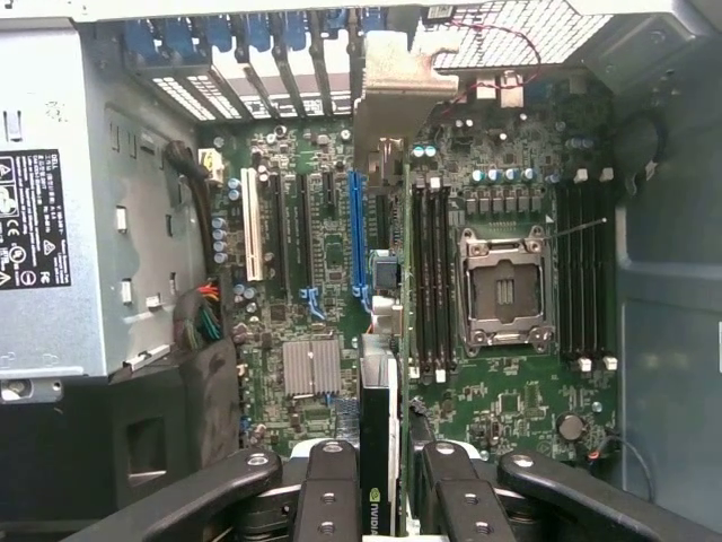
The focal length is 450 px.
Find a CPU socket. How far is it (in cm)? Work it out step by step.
Pixel: (504, 279)
Edges: (504, 239), (507, 344)
Span in the image = √((507 − 504)² + (344 − 239)²) = 105 px
True span ≈ 8.4 cm
Distance from the camera = focal length × true span ÷ span in the image = 450 × 8.4 ÷ 105 = 36.0 cm
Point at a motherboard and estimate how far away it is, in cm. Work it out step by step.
Pixel: (502, 253)
Edges: (235, 300), (612, 264)
Span in the image = √((612 − 235)² + (300 − 264)²) = 379 px
True span ≈ 30.3 cm
Distance from the camera = focal length × true span ÷ span in the image = 450 × 30.3 ÷ 379 = 36.0 cm
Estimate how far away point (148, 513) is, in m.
0.078
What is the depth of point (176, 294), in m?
0.298
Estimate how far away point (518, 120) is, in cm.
34.9
